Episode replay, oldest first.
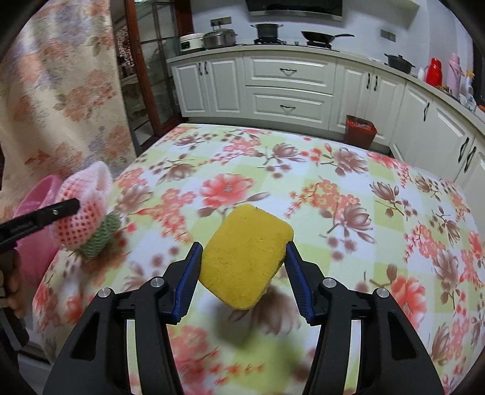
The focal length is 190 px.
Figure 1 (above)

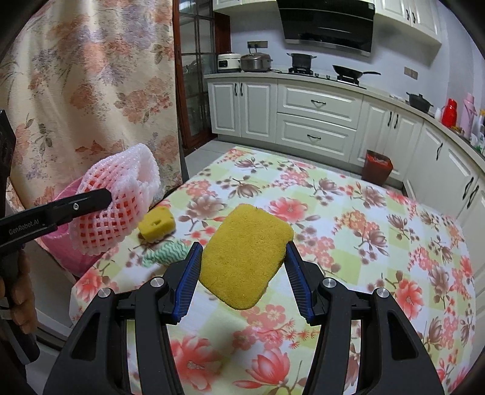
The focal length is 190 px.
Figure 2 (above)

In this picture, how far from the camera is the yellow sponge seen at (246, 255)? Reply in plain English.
Its depth is about 11.2 centimeters.
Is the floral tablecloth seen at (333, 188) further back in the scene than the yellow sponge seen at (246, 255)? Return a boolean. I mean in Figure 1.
True
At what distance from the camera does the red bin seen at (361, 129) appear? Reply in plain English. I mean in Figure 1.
Approximately 108.6 centimeters.
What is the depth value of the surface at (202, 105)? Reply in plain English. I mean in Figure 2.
Looks like 201.1 centimeters.
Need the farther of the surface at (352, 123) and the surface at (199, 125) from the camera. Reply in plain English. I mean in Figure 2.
The surface at (199, 125) is further away.
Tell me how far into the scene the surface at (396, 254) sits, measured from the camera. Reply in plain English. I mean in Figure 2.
The camera is 25.2 centimeters from the surface at (396, 254).
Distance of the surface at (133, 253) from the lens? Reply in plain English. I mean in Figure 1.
Looks like 20.8 centimeters.
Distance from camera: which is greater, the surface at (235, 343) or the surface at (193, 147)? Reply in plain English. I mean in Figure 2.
The surface at (193, 147) sits farther back.
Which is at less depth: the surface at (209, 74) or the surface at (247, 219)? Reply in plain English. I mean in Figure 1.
The nearer one is the surface at (247, 219).
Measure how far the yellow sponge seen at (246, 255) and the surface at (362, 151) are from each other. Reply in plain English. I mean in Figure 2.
I get 168.6 centimeters.
